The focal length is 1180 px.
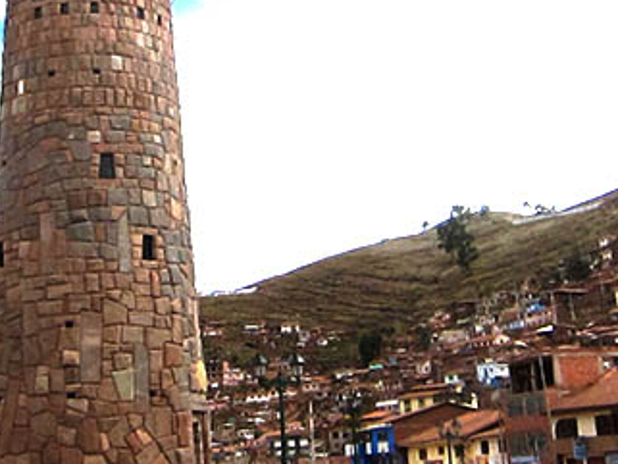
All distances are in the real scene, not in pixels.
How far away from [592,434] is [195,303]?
107 feet

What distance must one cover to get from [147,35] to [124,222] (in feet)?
15.3

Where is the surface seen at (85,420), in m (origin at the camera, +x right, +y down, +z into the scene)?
(-4.68, 3.93, 24.68)

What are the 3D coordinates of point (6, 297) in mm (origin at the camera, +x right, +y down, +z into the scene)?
(-6681, 1453, 25787)

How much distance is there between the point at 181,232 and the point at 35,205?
349 cm

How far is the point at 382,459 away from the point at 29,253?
176 ft

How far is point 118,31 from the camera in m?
26.8

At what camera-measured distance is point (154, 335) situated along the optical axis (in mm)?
25780

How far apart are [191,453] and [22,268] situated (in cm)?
547

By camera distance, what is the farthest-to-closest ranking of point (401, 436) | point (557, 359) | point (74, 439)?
point (401, 436)
point (557, 359)
point (74, 439)

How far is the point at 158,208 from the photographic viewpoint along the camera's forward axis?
26.5 m

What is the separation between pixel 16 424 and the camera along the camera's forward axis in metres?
24.9

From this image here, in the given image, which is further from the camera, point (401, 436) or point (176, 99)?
point (401, 436)

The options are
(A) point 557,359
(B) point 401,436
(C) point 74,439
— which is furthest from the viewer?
(B) point 401,436

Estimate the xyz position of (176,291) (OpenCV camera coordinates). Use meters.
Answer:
(-3.01, 1.34, 26.60)

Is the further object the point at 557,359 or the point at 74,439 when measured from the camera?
the point at 557,359

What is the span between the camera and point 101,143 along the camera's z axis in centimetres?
2598

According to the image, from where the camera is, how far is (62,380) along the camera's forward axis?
24782 mm

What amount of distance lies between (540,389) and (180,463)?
123ft

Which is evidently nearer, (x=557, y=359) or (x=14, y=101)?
(x=14, y=101)

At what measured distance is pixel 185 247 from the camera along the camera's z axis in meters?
27.3

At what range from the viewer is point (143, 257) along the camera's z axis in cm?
2605

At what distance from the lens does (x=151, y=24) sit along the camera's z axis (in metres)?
27.5
